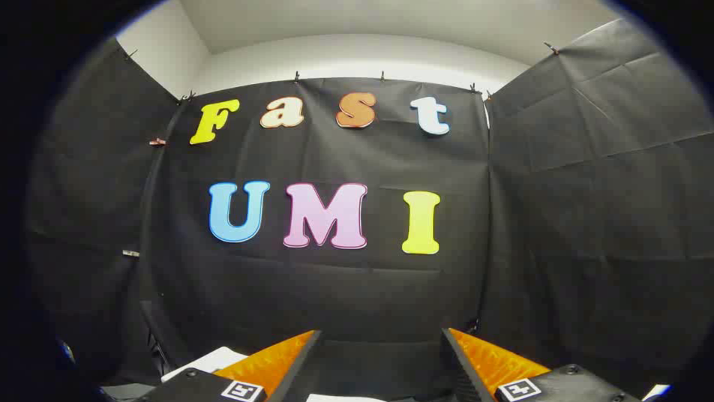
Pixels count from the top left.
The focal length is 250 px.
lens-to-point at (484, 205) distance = 39.0 inches
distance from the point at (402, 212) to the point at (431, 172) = 10.0 inches
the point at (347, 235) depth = 38.3 inches
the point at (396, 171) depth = 41.3 inches
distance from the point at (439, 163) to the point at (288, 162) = 26.7 inches
